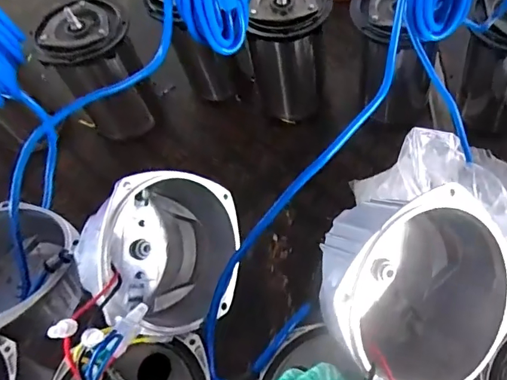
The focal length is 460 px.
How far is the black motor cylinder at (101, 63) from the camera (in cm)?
74.7
